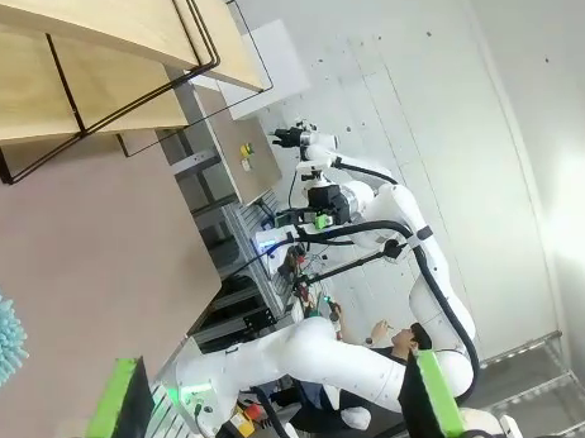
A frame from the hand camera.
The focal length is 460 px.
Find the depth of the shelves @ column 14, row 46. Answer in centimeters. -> Around 44.8 cm
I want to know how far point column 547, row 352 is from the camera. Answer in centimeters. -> Around 366.7 cm
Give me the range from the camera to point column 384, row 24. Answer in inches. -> Around 132.8 in
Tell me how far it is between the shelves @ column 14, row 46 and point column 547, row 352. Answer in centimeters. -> Around 443.0 cm
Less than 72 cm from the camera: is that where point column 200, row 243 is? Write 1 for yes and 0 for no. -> 0
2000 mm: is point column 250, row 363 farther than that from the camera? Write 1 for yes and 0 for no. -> 0
